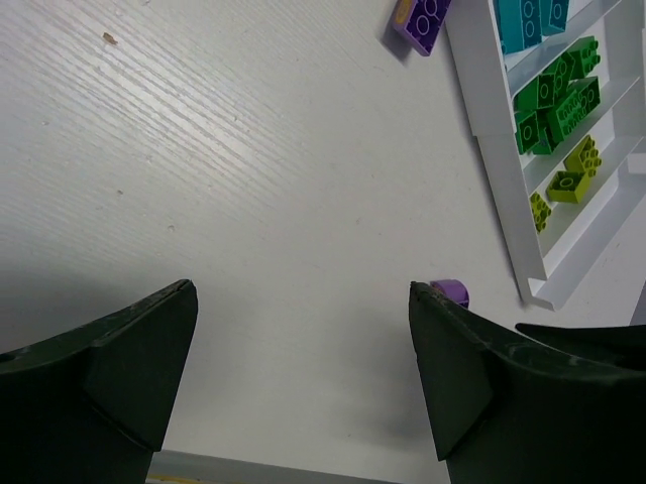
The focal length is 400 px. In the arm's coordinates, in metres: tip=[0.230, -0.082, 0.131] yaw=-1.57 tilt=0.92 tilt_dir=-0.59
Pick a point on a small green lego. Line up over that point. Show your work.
Small green lego: pixel (537, 95)
Going straight down, the gripper lands at: (194, 247)
Offset right in the picture ≈ 0.320 m
Offset up in the picture ≈ 0.121 m
Picture right, in the arm's axes = (cos(yaw), sin(yaw)) = (cos(-1.57), sin(-1.57)) = (0.001, -1.000)
Picture up, in the arm's axes = (-sin(yaw), cos(yaw)) = (1.000, 0.001)
Move = offset right * picture right + offset up * picture up = 0.320 * (0.001, -1.000) + 0.121 * (1.000, 0.001) = (0.121, -0.320) m
New position = tip + move = (0.230, -0.082) + (0.121, -0.320) = (0.351, -0.402) m
Length of the move = sqrt(0.121^2 + (-0.320)^2) = 0.342 m
Lined up before the move (within 0.02 m)? 0.342 >= 0.02, so no
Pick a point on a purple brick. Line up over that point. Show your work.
Purple brick: pixel (418, 19)
Going straight down, the gripper lands at: (194, 247)
Offset right in the picture ≈ 0.166 m
Offset up in the picture ≈ 0.159 m
Picture right, in the arm's axes = (cos(yaw), sin(yaw)) = (cos(-1.57), sin(-1.57)) = (0.001, -1.000)
Picture up, in the arm's axes = (-sin(yaw), cos(yaw)) = (1.000, 0.001)
Move = offset right * picture right + offset up * picture up = 0.166 * (0.001, -1.000) + 0.159 * (1.000, 0.001) = (0.159, -0.166) m
New position = tip + move = (0.230, -0.082) + (0.159, -0.166) = (0.389, -0.248) m
Length of the move = sqrt(0.159^2 + (-0.166)^2) = 0.230 m
Lined up before the move (within 0.02 m)? 0.230 >= 0.02, so no
